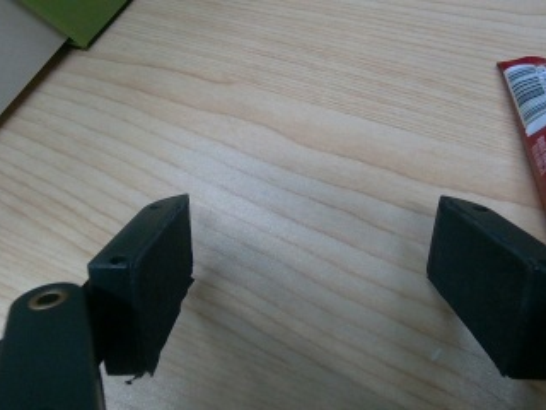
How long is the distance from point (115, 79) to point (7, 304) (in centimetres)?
9.5

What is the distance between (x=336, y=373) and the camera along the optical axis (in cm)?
9.4

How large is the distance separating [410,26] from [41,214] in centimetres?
16.2

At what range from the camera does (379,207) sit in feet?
0.381

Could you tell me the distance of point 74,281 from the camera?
11.2 cm

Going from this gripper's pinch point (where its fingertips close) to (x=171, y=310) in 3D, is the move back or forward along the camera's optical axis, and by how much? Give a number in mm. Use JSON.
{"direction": "back", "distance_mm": 33}

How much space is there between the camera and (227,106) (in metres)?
0.143

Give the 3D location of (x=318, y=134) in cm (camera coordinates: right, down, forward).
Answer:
(1.6, -2.5, 13.3)

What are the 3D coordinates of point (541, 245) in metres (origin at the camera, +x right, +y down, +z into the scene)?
(0.050, 0.007, 0.068)

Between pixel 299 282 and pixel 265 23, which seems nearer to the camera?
pixel 299 282

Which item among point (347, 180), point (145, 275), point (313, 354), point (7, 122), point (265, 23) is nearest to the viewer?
point (145, 275)

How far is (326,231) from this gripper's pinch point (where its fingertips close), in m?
0.008

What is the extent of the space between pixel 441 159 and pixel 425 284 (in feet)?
0.146

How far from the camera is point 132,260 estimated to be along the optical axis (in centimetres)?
6.3

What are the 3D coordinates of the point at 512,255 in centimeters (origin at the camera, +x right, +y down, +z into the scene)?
(4.2, 0.9, 6.5)

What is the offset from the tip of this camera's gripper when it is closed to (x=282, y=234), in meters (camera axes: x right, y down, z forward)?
(-0.006, 0.003, 0.002)

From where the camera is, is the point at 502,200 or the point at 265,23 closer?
the point at 502,200

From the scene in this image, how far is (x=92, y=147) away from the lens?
137 mm

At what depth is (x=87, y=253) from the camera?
116 millimetres

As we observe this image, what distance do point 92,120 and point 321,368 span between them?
12.2 cm

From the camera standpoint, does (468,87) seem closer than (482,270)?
No

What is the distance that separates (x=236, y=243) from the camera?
0.114 meters

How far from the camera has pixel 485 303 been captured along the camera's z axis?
0.236 ft

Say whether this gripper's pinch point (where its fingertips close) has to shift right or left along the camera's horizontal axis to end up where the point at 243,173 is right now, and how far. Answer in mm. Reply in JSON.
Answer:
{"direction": "left", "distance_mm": 19}

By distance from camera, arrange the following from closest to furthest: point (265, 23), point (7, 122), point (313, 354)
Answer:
point (313, 354) < point (7, 122) < point (265, 23)

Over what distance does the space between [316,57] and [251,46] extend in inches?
1.13

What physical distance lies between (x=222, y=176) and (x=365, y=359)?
72mm
